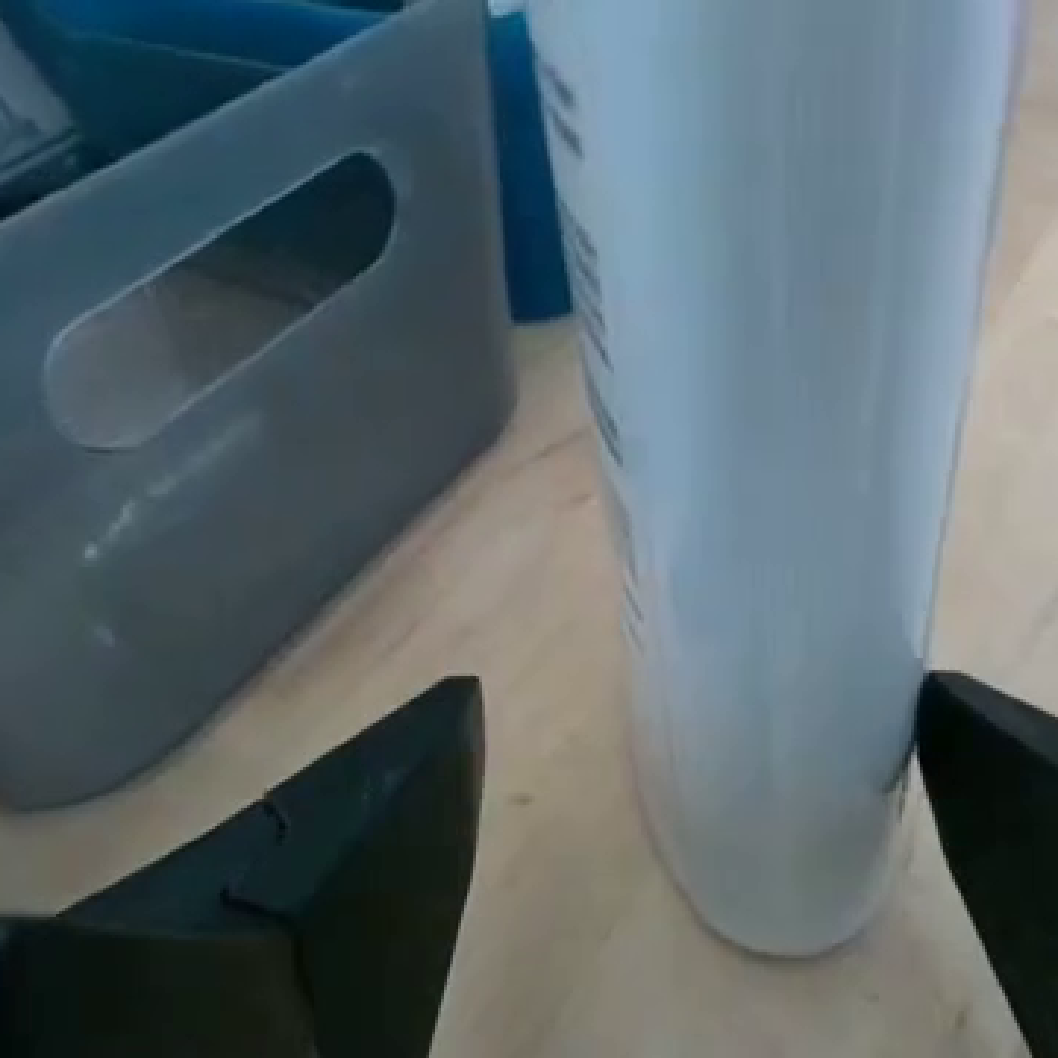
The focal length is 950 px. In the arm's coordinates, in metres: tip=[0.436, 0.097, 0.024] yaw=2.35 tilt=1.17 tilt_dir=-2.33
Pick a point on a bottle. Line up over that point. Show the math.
Bottle: pixel (783, 442)
Going straight down, the gripper lands at: (696, 827)
Error right in the picture ≈ 0.006 m
Error up in the picture ≈ -0.011 m (measured in the arm's xy plane; from this camera angle, the point appears above the landing spot)
Picture right, in the arm's axes = (cos(yaw), sin(yaw)) = (cos(2.35), sin(2.35)) = (-0.703, 0.711)
Picture up, in the arm's axes = (-sin(yaw), cos(yaw)) = (-0.711, -0.703)
Move = error right · picture right + error up · picture up = 0.006 · (-0.703, 0.711) + (-0.011) · (-0.711, -0.703) = (0.004, 0.012) m
Goal = tip + move = (0.436, 0.097) + (0.004, 0.012) = (0.440, 0.109) m
Distance to move = √(0.004² + 0.012²) = 0.013 m
Lined up to begin with (within 0.02 m)? 0.013 < 0.02, so yes
